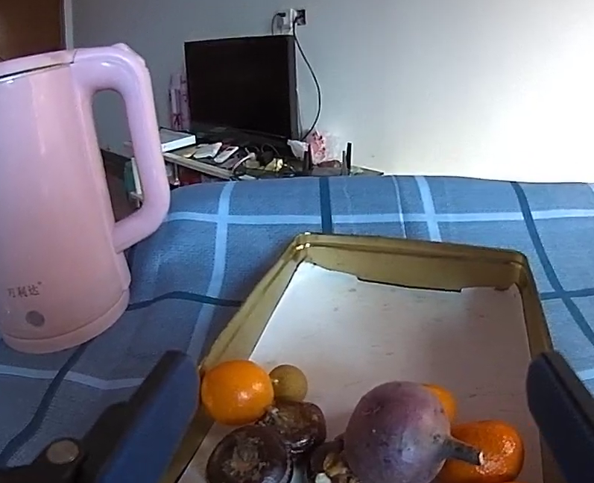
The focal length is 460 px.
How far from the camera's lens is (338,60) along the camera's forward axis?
1717mm

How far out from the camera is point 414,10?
1413mm

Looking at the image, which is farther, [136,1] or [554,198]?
[136,1]

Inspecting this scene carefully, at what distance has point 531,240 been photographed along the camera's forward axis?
1.347 feet

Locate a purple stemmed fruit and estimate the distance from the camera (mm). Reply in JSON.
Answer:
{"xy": [395, 439], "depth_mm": 170}

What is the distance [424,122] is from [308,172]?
0.46 metres

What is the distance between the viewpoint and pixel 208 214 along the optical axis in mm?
457

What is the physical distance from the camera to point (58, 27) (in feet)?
11.68

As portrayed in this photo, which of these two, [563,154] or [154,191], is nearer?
[154,191]

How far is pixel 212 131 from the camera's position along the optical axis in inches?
87.50

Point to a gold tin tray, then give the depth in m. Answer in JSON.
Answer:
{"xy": [523, 278], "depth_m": 0.325}

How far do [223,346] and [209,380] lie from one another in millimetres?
36

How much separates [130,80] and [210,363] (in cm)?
21.8

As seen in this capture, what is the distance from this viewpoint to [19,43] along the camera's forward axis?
10.912ft

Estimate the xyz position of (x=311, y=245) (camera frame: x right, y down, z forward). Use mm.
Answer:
(12, 4, 398)

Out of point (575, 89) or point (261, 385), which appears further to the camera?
point (575, 89)

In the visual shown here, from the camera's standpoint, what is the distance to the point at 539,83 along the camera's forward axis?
1.20m

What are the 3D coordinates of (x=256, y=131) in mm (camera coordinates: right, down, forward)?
(-185, -486, 1979)

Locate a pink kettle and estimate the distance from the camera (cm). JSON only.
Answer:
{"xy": [46, 200], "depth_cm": 30.5}

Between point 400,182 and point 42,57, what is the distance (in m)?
0.36
